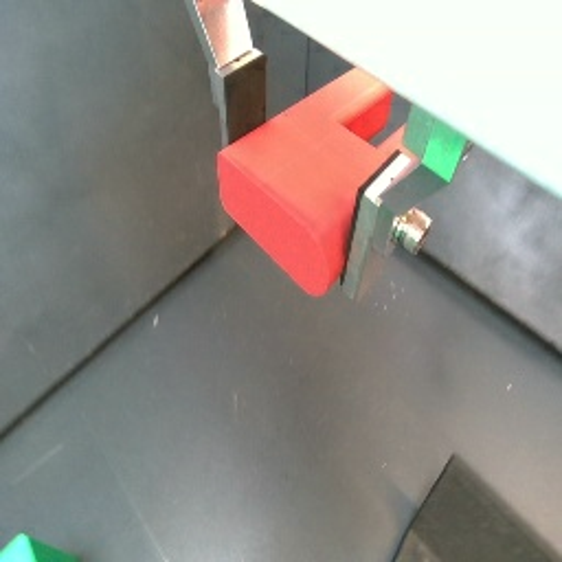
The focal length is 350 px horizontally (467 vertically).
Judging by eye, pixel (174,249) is two hundred seventy-two millimetres from the camera.
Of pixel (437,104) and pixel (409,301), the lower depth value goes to pixel (437,104).
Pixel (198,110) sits two hundred eighty-one millimetres from the camera.
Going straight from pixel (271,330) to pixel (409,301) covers one hundred twelve millimetres.
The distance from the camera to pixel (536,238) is two hundred forty-nine millimetres.
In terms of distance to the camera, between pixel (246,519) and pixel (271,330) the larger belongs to pixel (271,330).
